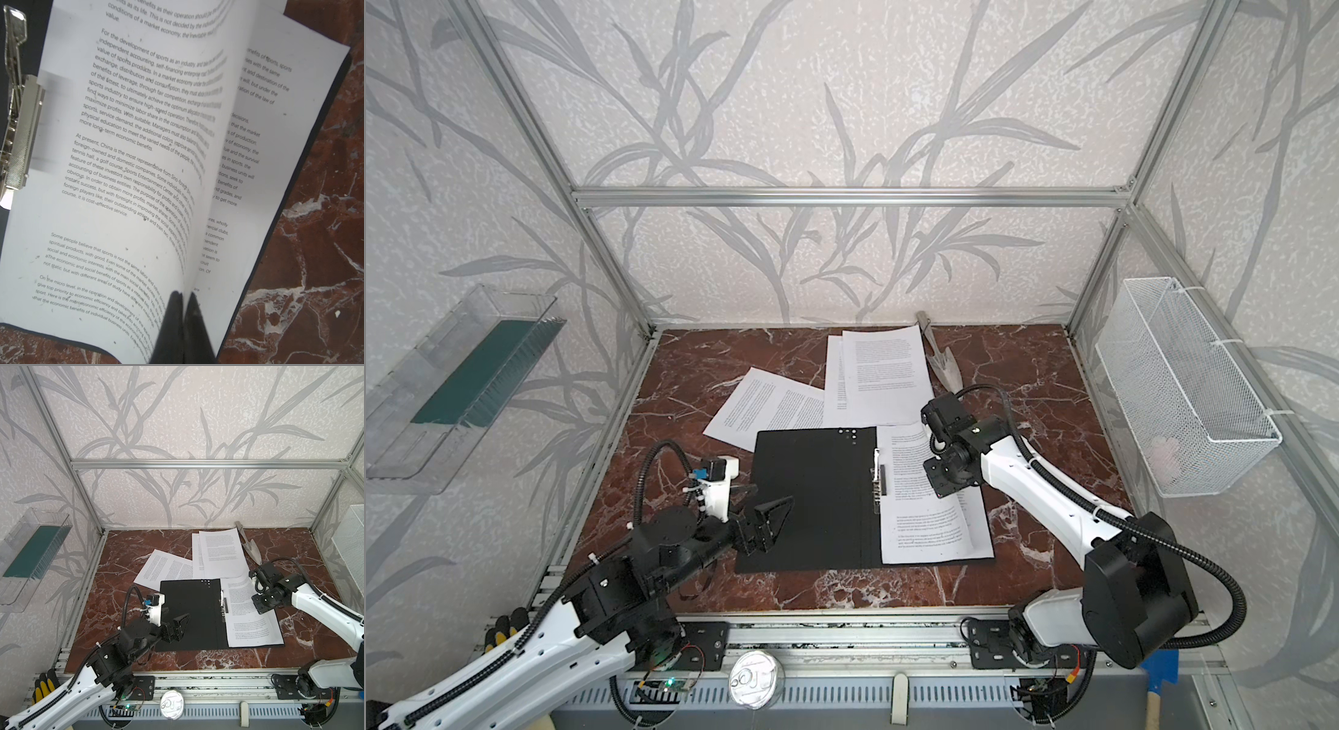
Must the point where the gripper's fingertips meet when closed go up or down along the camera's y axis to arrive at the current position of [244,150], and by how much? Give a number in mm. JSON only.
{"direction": "up", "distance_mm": 75}

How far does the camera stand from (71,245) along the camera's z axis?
0.573 feet

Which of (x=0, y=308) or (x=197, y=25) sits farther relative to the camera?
(x=0, y=308)

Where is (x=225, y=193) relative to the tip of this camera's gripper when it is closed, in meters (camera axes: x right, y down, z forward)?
(0.039, -0.042, 0.082)

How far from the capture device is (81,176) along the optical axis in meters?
0.17

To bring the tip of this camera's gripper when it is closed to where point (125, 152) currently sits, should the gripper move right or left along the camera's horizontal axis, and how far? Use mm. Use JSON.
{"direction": "left", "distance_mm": 44}

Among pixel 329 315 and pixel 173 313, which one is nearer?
pixel 173 313

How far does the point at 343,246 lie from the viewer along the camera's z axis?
7.73 inches

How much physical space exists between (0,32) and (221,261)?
0.782 ft

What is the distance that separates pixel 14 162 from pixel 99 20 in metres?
0.11

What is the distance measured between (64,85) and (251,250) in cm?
19.8

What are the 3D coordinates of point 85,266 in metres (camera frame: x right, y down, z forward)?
(-0.084, 0.069, 0.179)

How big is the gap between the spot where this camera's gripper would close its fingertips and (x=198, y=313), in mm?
18

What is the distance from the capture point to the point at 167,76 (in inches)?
6.14

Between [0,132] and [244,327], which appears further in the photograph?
[244,327]

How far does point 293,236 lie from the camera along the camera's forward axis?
19.0 centimetres

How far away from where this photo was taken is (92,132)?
159mm

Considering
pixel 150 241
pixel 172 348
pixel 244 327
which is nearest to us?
pixel 172 348

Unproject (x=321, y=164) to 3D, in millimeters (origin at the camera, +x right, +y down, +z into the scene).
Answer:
(122, -14, 181)

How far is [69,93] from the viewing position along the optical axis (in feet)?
0.50

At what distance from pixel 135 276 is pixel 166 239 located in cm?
4.3

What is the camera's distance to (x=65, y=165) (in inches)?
6.40

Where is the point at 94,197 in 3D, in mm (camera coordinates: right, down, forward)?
(-72, 12, 169)

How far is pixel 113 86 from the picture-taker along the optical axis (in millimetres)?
155

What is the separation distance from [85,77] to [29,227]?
123 mm

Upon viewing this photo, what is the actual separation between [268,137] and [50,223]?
192 mm

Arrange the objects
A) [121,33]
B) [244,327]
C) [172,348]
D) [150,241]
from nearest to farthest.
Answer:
[172,348] < [121,33] < [150,241] < [244,327]
